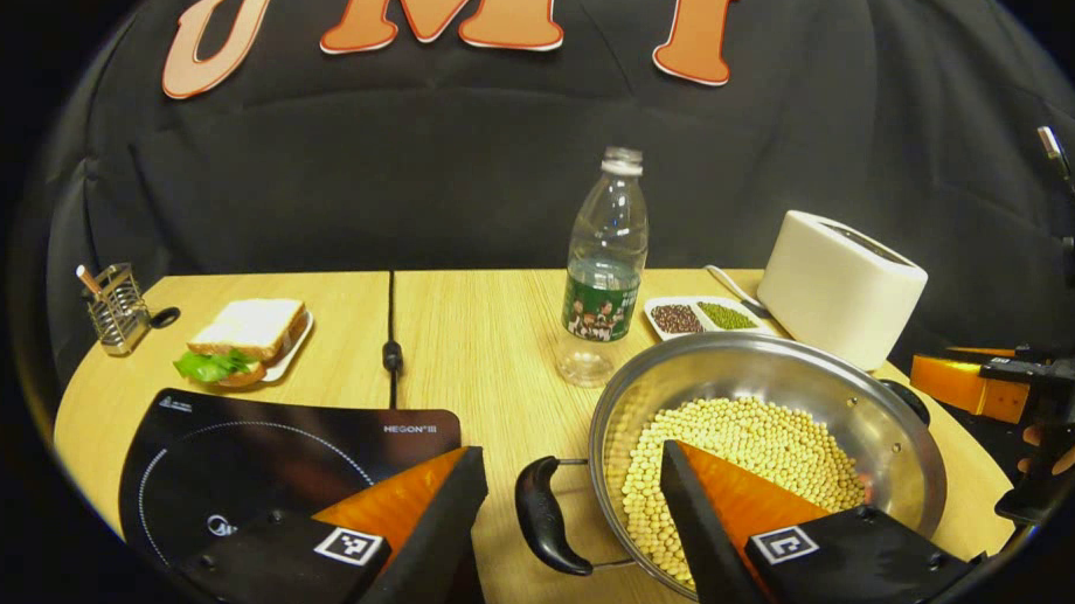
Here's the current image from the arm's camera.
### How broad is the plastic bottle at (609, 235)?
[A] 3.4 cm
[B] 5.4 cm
[B]

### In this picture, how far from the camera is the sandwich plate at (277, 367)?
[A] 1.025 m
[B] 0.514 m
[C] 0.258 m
[C]

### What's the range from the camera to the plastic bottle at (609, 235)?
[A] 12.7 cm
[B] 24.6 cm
[B]

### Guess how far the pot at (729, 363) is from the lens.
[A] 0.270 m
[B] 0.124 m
[A]

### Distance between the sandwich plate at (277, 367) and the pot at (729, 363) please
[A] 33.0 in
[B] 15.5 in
[B]

